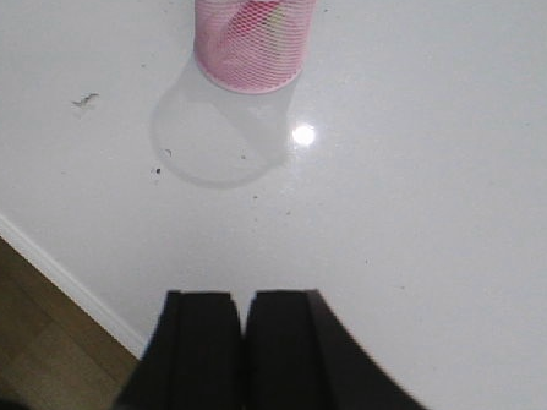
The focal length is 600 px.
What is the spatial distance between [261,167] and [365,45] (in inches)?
5.12

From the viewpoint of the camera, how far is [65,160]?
38.5 cm

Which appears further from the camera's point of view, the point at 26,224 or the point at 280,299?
the point at 26,224

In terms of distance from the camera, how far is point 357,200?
395 mm

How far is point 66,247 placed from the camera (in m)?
0.36

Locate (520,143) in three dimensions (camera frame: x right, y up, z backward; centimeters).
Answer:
(16.8, 4.2, -42.5)

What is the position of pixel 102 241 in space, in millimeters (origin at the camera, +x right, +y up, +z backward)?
(-105, -23, -365)

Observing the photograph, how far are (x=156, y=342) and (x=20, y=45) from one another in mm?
385

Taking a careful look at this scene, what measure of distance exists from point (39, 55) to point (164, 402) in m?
0.39

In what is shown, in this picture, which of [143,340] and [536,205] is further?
[536,205]

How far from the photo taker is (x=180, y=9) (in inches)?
17.56

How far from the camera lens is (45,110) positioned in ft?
1.31

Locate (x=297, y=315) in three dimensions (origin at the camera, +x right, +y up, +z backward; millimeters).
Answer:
(4, -19, -108)

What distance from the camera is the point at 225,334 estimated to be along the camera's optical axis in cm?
10.1

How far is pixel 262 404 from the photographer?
0.09 metres

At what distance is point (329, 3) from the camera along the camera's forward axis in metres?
0.46

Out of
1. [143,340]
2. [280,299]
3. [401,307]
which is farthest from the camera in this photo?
[401,307]

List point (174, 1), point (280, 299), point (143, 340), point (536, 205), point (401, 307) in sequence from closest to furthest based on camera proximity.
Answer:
point (280, 299) < point (143, 340) < point (401, 307) < point (536, 205) < point (174, 1)

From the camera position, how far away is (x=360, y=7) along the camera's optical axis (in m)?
0.46

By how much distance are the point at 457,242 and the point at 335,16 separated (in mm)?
192

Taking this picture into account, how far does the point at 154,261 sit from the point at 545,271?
0.24 m

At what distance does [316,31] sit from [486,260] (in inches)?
7.93
